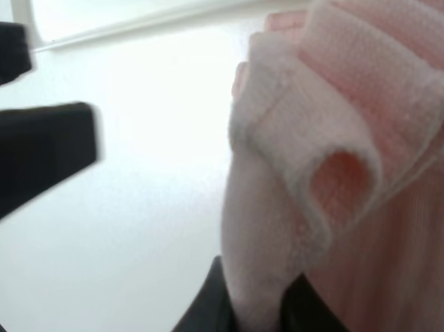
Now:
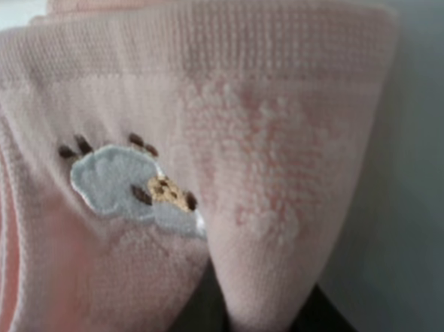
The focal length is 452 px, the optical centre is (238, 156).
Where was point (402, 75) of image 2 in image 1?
out of view
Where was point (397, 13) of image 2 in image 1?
out of view
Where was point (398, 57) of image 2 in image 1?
out of view
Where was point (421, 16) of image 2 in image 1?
out of view
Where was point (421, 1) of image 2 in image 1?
out of view
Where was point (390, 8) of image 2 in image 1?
out of view
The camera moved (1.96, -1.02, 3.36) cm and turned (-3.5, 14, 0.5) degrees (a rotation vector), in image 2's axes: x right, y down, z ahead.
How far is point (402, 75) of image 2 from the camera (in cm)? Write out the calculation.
Match in image 1: out of view, so can't triangulate
Depth: about 10.1 cm
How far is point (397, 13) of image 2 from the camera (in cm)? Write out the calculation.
Match in image 1: out of view, so can't triangulate
Depth: about 9.8 cm
